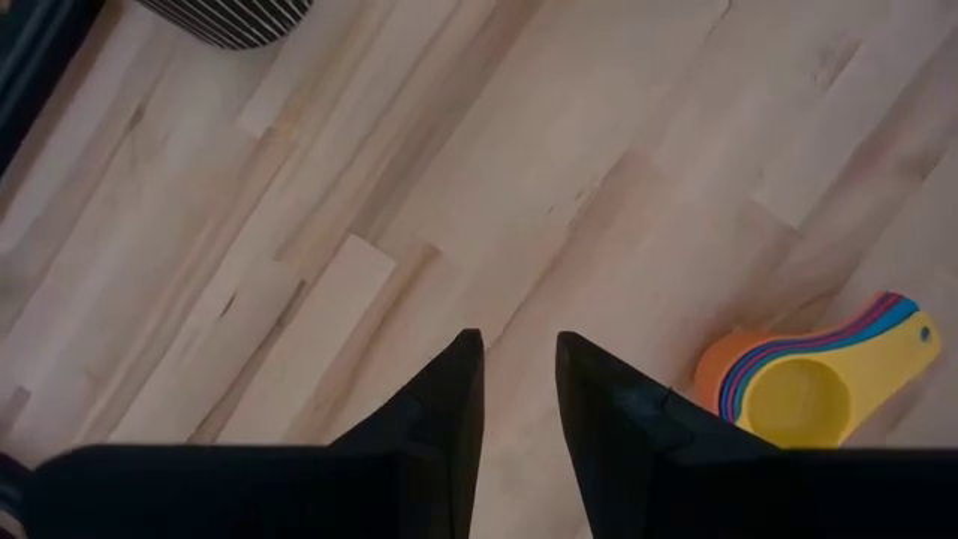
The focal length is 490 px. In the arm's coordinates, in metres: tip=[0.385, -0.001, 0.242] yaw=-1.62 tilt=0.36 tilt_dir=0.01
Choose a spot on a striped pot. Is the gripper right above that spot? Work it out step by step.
Striped pot: pixel (237, 24)
Going straight down, the gripper lands at: (505, 304)
Error right in the picture: about -0.180 m
Error up in the picture: about 0.189 m
Picture right, in the arm's axes = (cos(yaw), sin(yaw)) = (cos(-1.62), sin(-1.62)) = (-0.049, -0.999)
Picture up, in the arm's axes = (-sin(yaw), cos(yaw)) = (0.999, -0.049)
Move = error right * picture right + error up * picture up = -0.180 * (-0.049, -0.999) + 0.189 * (0.999, -0.049) = (0.198, 0.171) m
New position = tip + move = (0.385, -0.001) + (0.198, 0.171) = (0.583, 0.170) m
Length of the move = sqrt(0.198^2 + 0.171^2) = 0.262 m
Lined up (within 0.02 m)? 0.262 >= 0.02, so no
